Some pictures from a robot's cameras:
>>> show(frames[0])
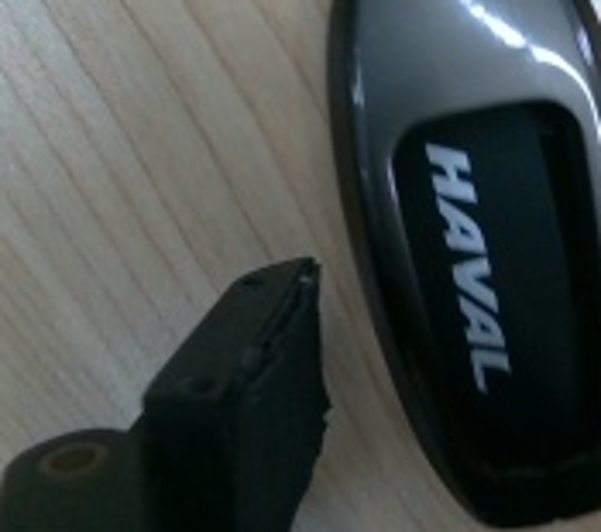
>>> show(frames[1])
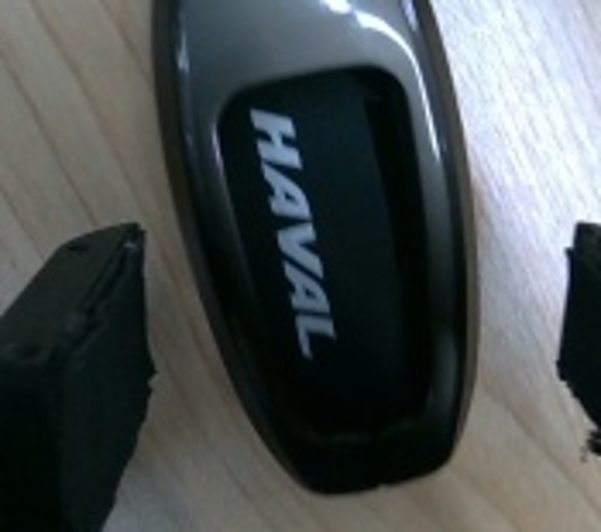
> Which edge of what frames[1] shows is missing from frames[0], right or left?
right
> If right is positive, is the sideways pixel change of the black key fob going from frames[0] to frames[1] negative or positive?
negative
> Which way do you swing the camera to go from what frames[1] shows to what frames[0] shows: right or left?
left
